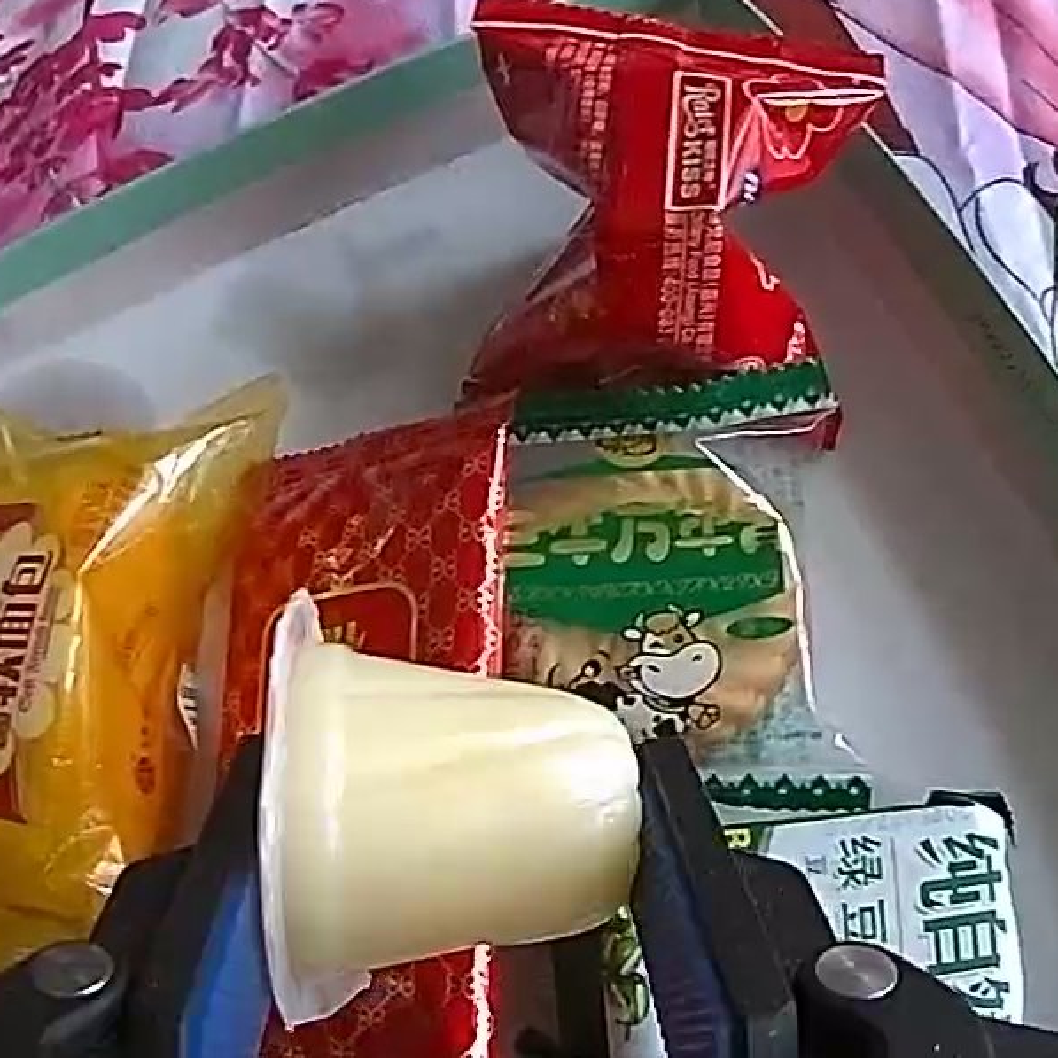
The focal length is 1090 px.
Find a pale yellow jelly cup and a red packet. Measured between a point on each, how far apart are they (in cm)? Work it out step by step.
Pale yellow jelly cup: pixel (433, 809), depth ≈ 10.7 cm
Red packet: pixel (660, 121), depth ≈ 16.6 cm
Gap in the image plane ≈ 9.8 cm
Depth gap = 16.6 − 10.7 = 5.9 cm
Distance = √(gap in the image plane² + depth gap²) = √(9.8² + 5.9²) = 11.4 cm
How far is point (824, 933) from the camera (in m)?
0.086
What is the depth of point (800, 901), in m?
0.091
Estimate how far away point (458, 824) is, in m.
0.107
